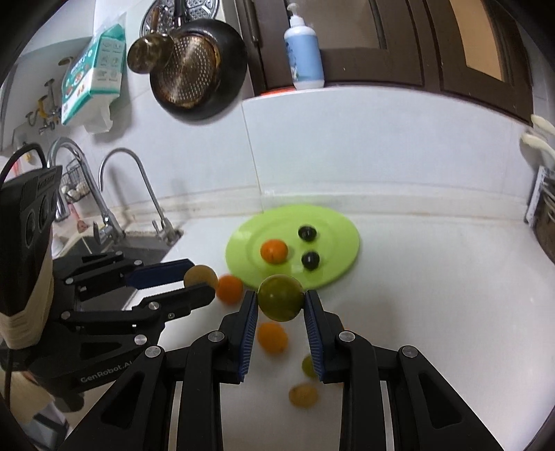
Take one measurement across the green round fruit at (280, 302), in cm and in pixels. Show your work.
Physical size ≈ 2.8 cm
Endpoints: (280, 274), (280, 322)
Apparent size = 322 - 274 = 48 px
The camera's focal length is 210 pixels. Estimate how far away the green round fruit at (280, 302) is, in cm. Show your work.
Depth = focal length × physical size / apparent size = 210 × 2.8 / 48 = 12.2 cm
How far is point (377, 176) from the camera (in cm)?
37.0
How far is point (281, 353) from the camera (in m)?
0.21
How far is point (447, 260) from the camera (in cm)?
26.7
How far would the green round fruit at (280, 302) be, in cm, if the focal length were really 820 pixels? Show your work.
Depth = focal length × physical size / apparent size = 820 × 2.8 / 48 = 47.8 cm
